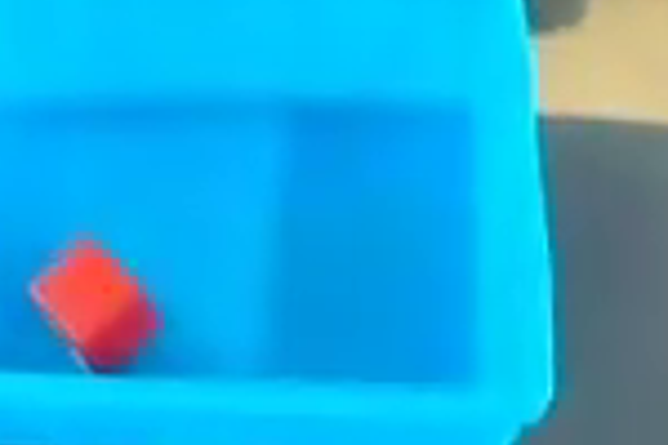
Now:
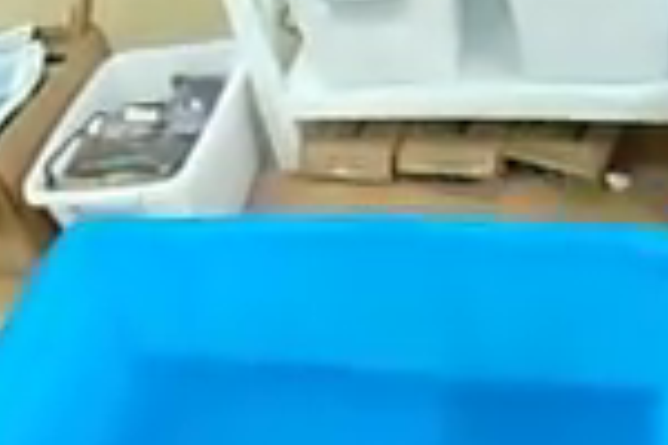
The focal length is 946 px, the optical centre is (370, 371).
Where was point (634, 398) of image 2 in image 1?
[463, 114]
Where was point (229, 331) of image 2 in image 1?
[78, 73]
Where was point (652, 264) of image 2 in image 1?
out of view
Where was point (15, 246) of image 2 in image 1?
out of view
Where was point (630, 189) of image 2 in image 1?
out of view
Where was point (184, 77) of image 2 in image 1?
out of view
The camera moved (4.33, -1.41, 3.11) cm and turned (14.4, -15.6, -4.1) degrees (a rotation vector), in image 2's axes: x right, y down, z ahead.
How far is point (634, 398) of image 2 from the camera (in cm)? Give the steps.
Same point in image 1: (463, 114)
Lens distortion: too large to triangulate
Estimated depth ~ 31.7 cm
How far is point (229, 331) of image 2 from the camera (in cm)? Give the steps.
Same point in image 1: (78, 73)
Lens distortion: too large to triangulate
Estimated depth ~ 34.6 cm
